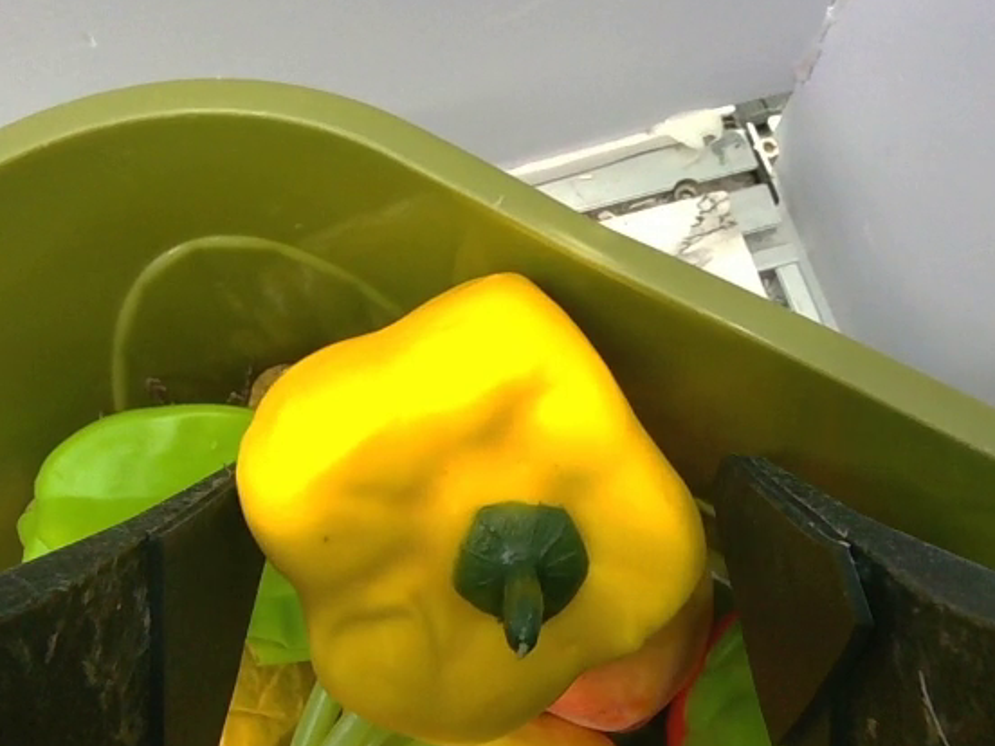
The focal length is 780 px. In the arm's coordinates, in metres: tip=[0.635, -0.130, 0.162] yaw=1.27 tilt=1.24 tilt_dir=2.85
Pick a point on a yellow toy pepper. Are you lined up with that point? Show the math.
Yellow toy pepper: at (393, 424)
Spot straight below the gripper: (496, 470)
Offset right in the picture ≈ -0.013 m
Offset up in the picture ≈ -0.003 m
Picture right, in the arm's axes = (cos(yaw), sin(yaw)) = (cos(1.27), sin(1.27)) = (0.296, 0.955)
Picture up, in the arm's axes = (-sin(yaw), cos(yaw)) = (-0.955, 0.296)
Move = offset right × picture right + offset up × picture up = -0.013 × (0.296, 0.955) + (-0.003) × (-0.955, 0.296) = (-0.001, -0.013) m
Goal = tip + move = (0.635, -0.130) + (-0.001, -0.013) = (0.634, -0.143) m
Distance to move = √((-0.001)² + (-0.013)²) = 0.013 m
Lined up (within 0.02 m)? 0.013 < 0.02, so yes
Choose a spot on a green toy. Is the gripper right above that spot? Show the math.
Green toy: at (123, 460)
Spot straight below the gripper: (496, 470)
Offset right in the picture ≈ -0.081 m
Offset up in the picture ≈ 0.006 m
Picture right, in the arm's axes = (cos(yaw), sin(yaw)) = (cos(1.27), sin(1.27)) = (0.296, 0.955)
Picture up, in the arm's axes = (-sin(yaw), cos(yaw)) = (-0.955, 0.296)
Move = offset right × picture right + offset up × picture up = -0.081 × (0.296, 0.955) + 0.006 × (-0.955, 0.296) = (-0.030, -0.076) m
Goal = tip + move = (0.635, -0.130) + (-0.030, -0.076) = (0.605, -0.206) m
Distance to move = √((-0.030)² + (-0.076)²) = 0.082 m
Lined up (within 0.02 m)? 0.082 ≥ 0.02, so no
